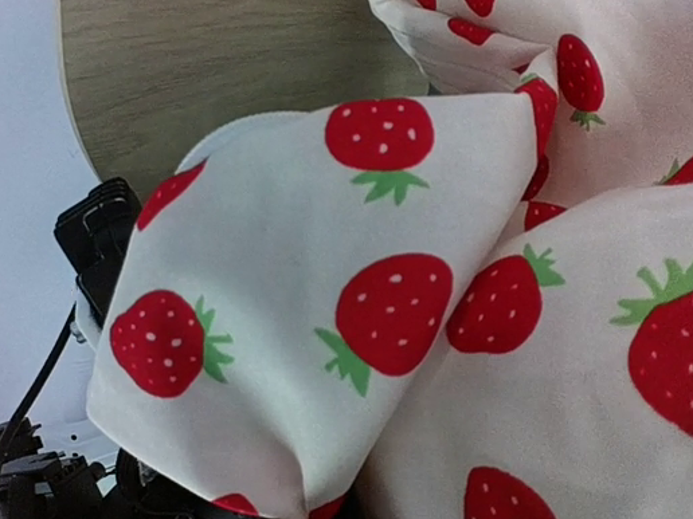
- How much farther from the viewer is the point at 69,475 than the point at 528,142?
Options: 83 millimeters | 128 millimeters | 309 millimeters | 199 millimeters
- 83 millimeters
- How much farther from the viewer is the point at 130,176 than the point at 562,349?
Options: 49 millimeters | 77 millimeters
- 77 millimeters
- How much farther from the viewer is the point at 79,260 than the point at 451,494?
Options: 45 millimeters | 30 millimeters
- 30 millimeters
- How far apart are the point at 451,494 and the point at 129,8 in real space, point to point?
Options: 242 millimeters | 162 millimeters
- 162 millimeters
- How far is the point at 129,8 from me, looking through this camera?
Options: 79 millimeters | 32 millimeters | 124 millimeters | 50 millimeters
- 124 millimeters
